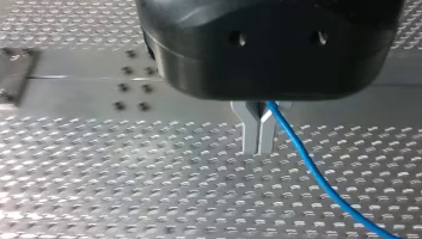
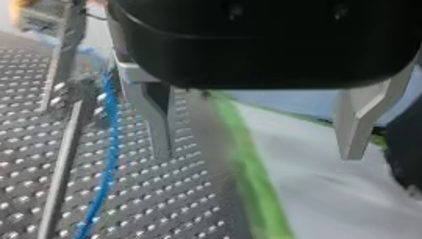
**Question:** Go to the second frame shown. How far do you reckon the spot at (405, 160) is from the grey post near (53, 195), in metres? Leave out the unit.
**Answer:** 0.614

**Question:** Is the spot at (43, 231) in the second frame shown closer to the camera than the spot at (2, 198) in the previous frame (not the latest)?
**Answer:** yes

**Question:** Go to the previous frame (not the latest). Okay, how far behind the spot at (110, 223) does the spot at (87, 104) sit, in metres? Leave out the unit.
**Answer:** 0.091

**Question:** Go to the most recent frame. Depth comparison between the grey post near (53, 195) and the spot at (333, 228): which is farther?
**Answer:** spot at (333, 228)

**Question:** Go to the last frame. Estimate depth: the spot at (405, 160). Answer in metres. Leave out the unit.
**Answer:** 0.723

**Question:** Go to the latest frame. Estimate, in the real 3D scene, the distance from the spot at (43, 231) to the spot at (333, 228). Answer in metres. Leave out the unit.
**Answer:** 0.289

